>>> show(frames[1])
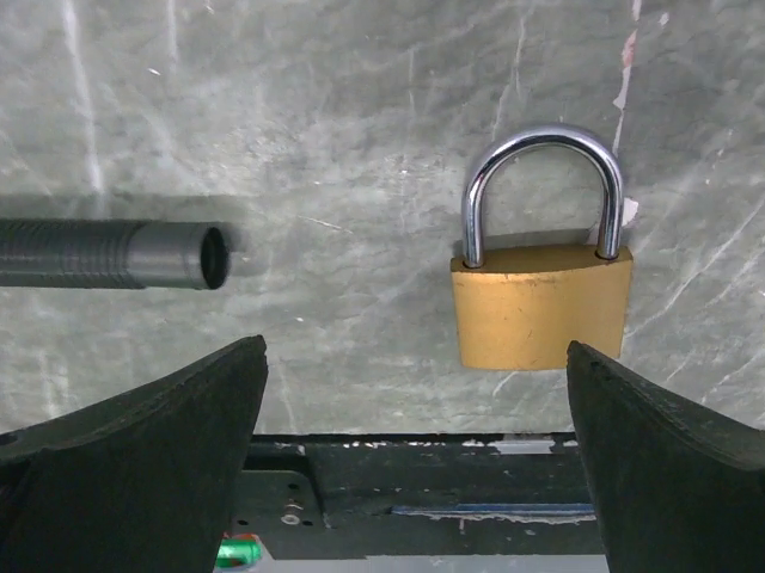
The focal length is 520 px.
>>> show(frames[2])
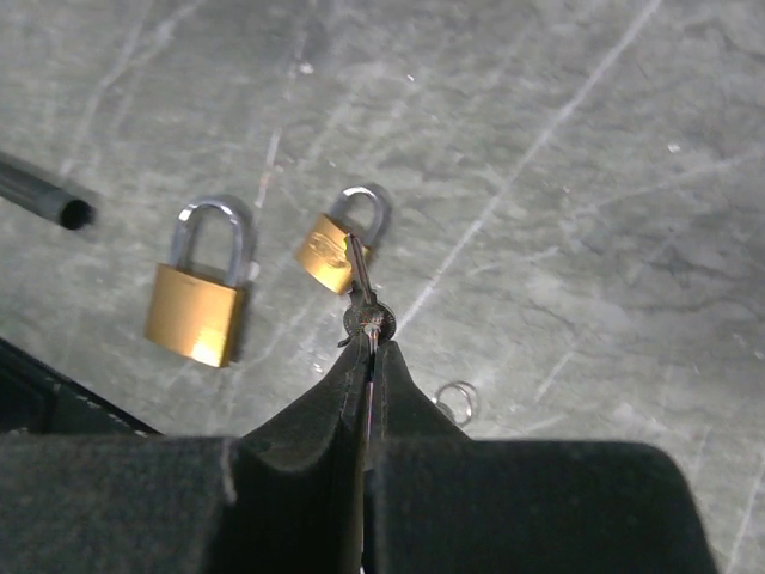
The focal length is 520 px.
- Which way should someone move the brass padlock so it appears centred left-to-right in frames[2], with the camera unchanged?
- right
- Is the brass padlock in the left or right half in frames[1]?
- right
